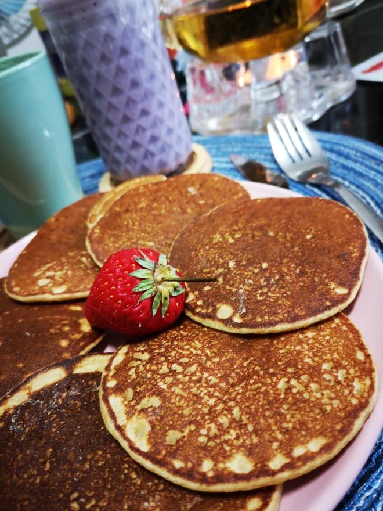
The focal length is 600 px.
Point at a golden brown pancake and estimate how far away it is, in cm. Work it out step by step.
Position in the image: (239, 401)
Opposite edges: (103, 415), (376, 389)
Size in pixels = √((376 − 103)² + (415 − 389)²) = 274 px
Physical size ≈ 10.6 cm
Depth = focal length × physical size / size in pixels = 600 × 10.6 / 274 = 23.2 cm
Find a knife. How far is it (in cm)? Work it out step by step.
Position in the image: (257, 172)
Opposite edges: (229, 157), (288, 186)
Size in pixels = √((288 − 229)² + (186 − 157)²) = 66 px
Physical size ≈ 4.0 cm
Depth = focal length × physical size / size in pixels = 600 × 4.0 / 66 = 36.4 cm
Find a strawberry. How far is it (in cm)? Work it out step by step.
Position in the image: (135, 293)
Opposite edges: (85, 308), (180, 279)
Size in pixels = √((180 − 85)² + (308 − 279)²) = 99 px
Physical size ≈ 4.2 cm
Depth = focal length × physical size / size in pixels = 600 × 4.2 / 99 = 25.5 cm
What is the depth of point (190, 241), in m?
0.288
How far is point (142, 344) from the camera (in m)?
0.256
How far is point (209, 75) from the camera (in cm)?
45.7
